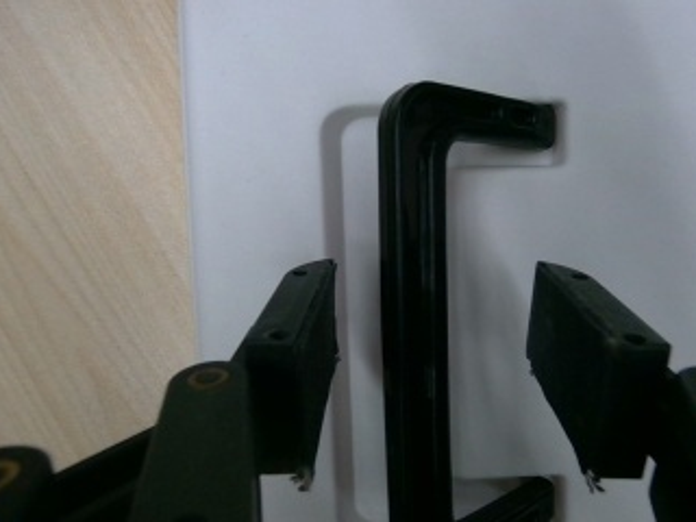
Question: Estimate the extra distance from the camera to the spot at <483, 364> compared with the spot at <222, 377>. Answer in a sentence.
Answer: From the viewpoint, the spot at <483, 364> is farther than the spot at <222, 377> by approximately 35 millimetres.

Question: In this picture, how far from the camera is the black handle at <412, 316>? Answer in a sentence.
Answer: In this image, the depth of the black handle at <412, 316> is roughly 89 millimetres.

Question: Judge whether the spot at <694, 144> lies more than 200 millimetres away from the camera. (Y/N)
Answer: N.

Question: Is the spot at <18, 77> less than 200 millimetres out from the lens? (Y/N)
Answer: Y.

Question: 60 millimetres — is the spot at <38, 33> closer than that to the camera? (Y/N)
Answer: N.

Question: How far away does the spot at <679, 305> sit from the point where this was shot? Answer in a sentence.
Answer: The estimated depth of the spot at <679, 305> from the camera is 100 millimetres.

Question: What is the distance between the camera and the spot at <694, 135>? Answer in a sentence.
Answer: The camera is separated from the spot at <694, 135> by 111 millimetres.

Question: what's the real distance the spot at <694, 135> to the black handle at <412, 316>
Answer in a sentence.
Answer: The distance separating the spot at <694, 135> and the black handle at <412, 316> is roughly 89 millimetres.

